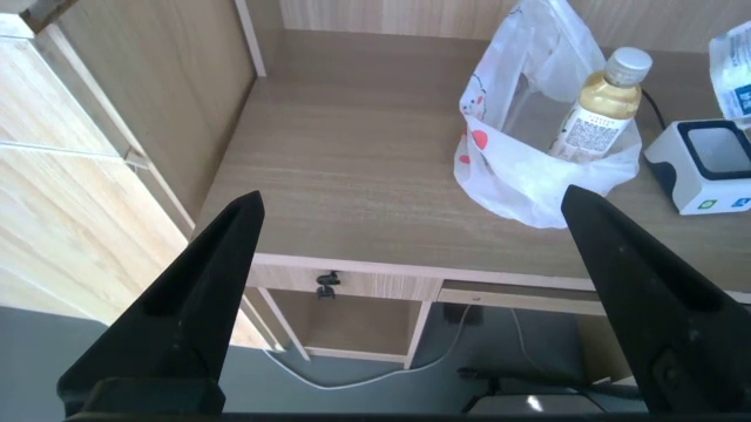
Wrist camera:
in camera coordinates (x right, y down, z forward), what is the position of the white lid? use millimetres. 258, -156, 385
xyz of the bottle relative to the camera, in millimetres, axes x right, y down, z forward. 251, -116, 417
